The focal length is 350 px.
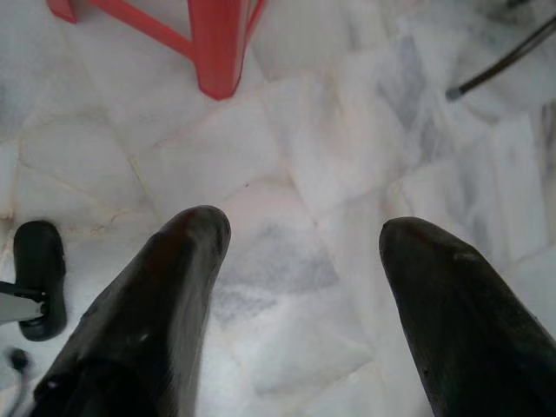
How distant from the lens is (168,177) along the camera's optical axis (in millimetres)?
631

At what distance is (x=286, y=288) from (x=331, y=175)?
9.58 inches

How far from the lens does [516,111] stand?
2.737 feet

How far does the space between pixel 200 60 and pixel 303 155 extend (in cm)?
26.5

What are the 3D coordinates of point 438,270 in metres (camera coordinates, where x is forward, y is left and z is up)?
(0.073, -0.034, -0.014)

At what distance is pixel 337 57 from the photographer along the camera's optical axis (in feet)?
2.32

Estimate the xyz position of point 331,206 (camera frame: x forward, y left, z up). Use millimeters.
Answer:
(707, -110, -2)

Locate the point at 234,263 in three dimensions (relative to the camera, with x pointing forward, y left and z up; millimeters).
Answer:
(659, 79, -109)

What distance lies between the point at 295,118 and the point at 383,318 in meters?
0.45

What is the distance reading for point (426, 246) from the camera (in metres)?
0.08

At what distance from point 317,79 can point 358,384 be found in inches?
24.74

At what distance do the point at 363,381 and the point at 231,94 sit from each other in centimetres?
63.5

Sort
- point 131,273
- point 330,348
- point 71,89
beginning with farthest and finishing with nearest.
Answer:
point 330,348
point 71,89
point 131,273

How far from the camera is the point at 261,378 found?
67.0 centimetres

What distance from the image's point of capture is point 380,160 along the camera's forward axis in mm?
734

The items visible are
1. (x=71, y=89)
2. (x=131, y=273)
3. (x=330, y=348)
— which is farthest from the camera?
(x=330, y=348)

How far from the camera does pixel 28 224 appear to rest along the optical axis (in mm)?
576

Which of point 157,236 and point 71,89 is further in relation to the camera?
point 71,89

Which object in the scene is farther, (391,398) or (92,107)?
(391,398)

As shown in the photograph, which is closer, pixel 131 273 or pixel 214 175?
pixel 131 273

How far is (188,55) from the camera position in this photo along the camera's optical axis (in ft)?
1.75

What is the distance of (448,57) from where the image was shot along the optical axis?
0.79 meters

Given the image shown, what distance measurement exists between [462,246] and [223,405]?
69.9 cm
